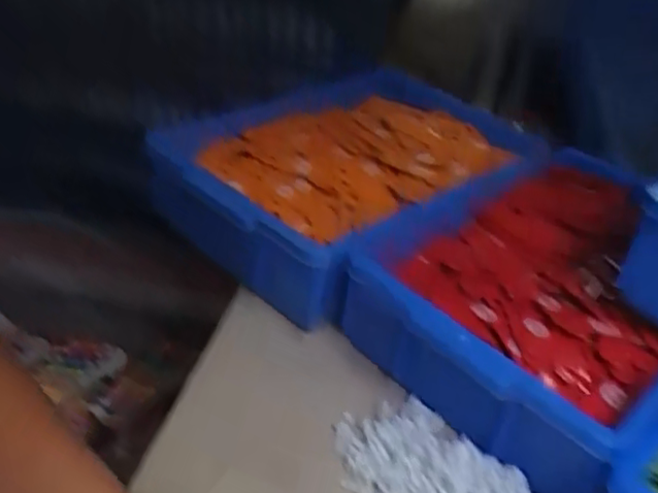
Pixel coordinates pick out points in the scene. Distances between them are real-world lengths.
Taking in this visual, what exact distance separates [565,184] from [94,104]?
31.30 inches

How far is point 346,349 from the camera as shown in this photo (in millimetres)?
572

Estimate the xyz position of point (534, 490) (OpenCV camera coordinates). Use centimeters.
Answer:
(14.5, 17.2, 47.0)

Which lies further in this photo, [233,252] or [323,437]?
[233,252]

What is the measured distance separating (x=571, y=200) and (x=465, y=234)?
0.400 feet

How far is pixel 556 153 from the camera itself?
0.686 metres

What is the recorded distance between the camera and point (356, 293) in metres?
0.519

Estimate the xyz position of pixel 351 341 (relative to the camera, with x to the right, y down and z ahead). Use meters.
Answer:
(0.019, 0.081, 0.570)

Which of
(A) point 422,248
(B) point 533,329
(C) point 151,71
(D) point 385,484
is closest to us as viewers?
(D) point 385,484

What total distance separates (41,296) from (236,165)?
0.659m

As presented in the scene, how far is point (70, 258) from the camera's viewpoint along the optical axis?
3.794 feet

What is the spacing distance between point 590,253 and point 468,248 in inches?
4.36

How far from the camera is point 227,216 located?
1.837ft

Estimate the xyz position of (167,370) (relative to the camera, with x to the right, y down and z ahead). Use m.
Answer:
(-0.273, 0.210, 1.130)

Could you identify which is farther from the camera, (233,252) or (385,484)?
(233,252)

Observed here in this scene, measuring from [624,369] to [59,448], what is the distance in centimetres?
38.8

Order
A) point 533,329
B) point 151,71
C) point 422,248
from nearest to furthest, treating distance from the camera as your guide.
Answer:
point 533,329, point 422,248, point 151,71

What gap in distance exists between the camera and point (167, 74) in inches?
41.61

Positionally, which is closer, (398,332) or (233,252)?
(398,332)

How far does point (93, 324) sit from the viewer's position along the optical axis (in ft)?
3.785

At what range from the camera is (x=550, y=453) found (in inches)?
17.59

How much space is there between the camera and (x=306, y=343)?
567 millimetres

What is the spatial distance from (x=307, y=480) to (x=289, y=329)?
14.1 centimetres
